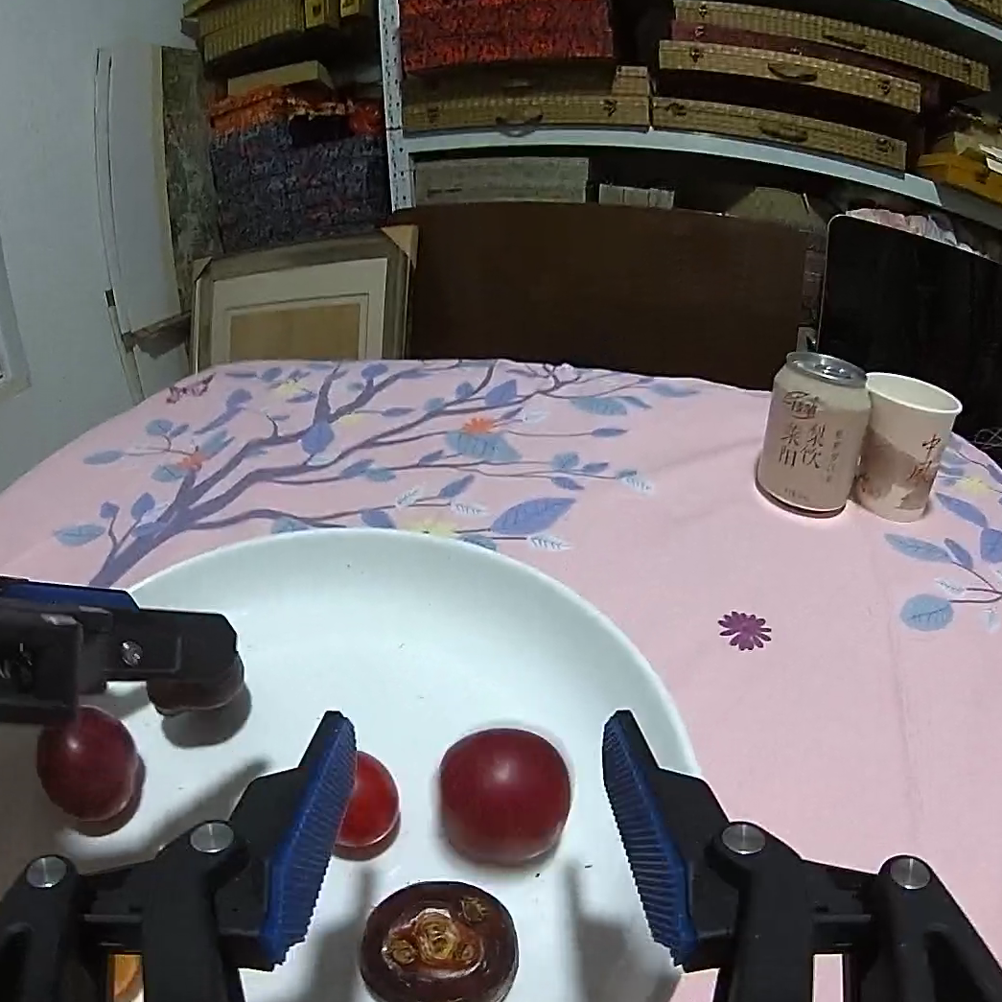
To get to the spot where the cherry tomato seen at (506, 790) is, the white plate seen at (427, 639) should go, by the camera's axes, 29 millimetres to the right, 31 millimetres down and 94 millimetres back.
Left/right direction to push the white plate seen at (427, 639) to the red round plum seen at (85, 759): left.
the white plate seen at (427, 639) is the destination; in depth from the camera, the red round plum goes farther
